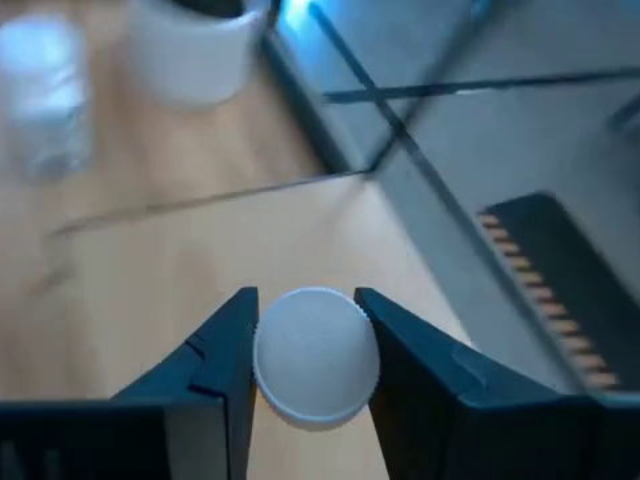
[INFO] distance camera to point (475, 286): 146.5 cm
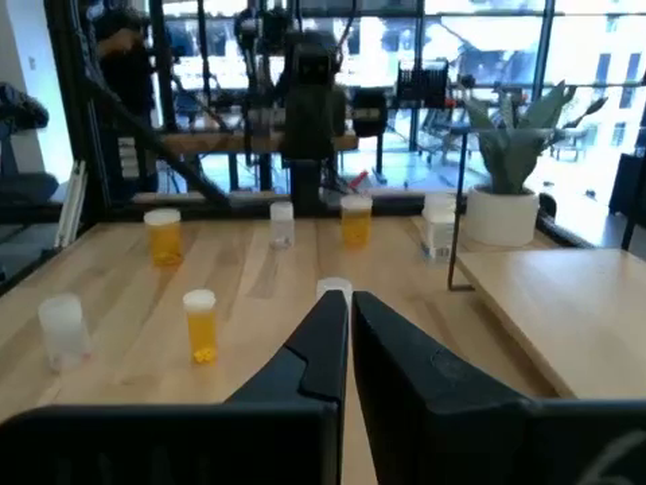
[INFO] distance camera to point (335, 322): 8.6 cm
